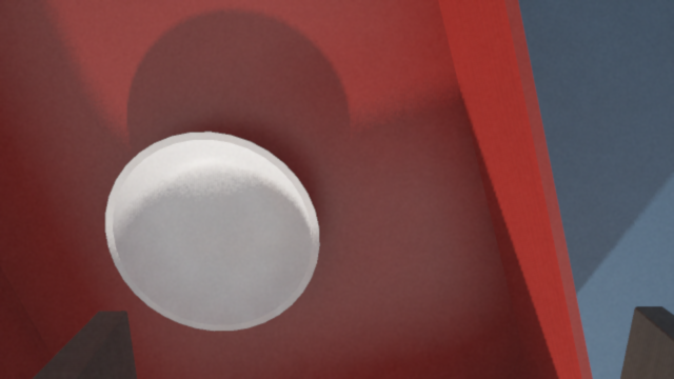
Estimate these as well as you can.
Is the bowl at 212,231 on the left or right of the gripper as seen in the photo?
Compared with the jaws, the bowl is off to the left.
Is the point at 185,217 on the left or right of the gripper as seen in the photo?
Compared with the jaws, the point at 185,217 is off to the left.
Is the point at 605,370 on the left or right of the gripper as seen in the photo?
Compared with the jaws, the point at 605,370 is off to the right.
